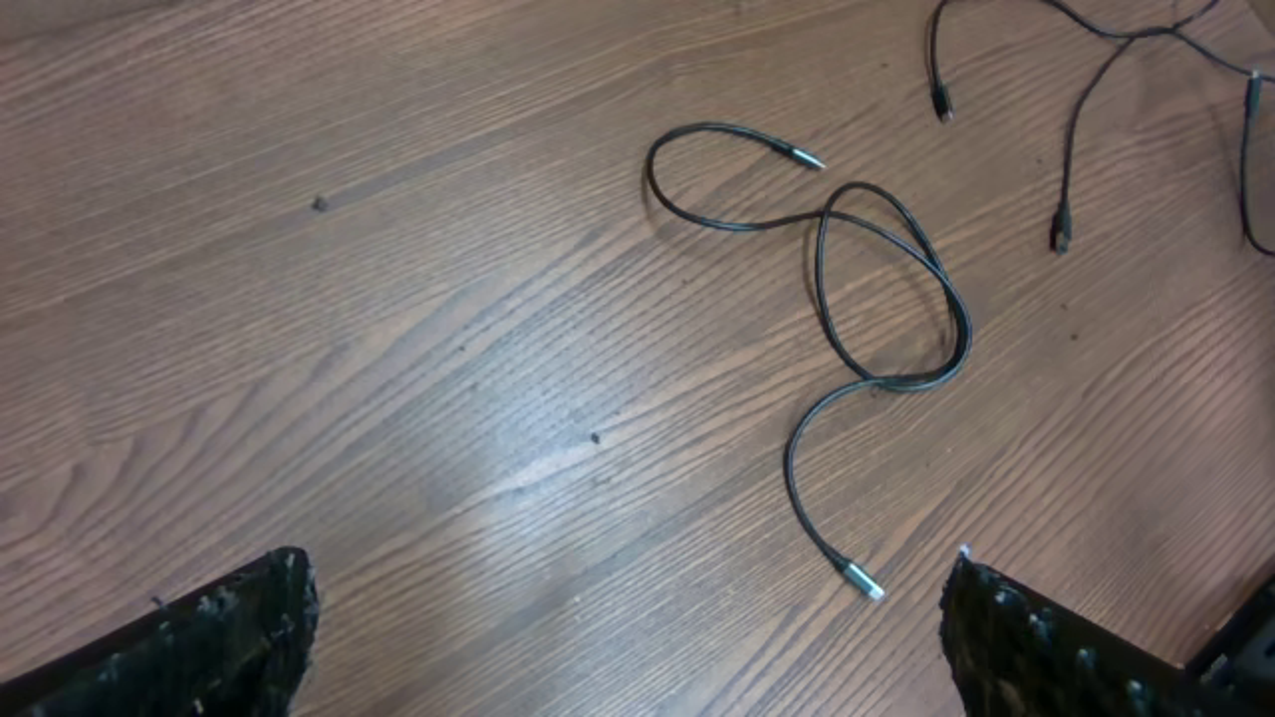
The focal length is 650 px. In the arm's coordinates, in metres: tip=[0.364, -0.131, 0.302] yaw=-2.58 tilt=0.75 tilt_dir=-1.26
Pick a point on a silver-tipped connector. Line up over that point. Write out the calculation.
Silver-tipped connector: at (857, 574)
Where the gripper would land: (516, 547)
Error right in the picture ~ 0.225 m
Error up in the picture ~ -0.016 m
Picture right, in the arm's axes = (cos(yaw), sin(yaw)) = (cos(-2.58), sin(-2.58)) = (-0.846, -0.533)
Picture up, in the arm's axes = (-sin(yaw), cos(yaw)) = (0.533, -0.846)
Move = error right * picture right + error up * picture up = 0.225 * (-0.846, -0.533) + (-0.016) * (0.533, -0.846) = (-0.199, -0.106) m
New position = tip + move = (0.364, -0.131) + (-0.199, -0.106) = (0.165, -0.237) m
Distance to move = sqrt((-0.199)**2 + (-0.106)**2) = 0.225 m
Lined up to begin with (within 0.02 m)? 0.225 >= 0.02, so no
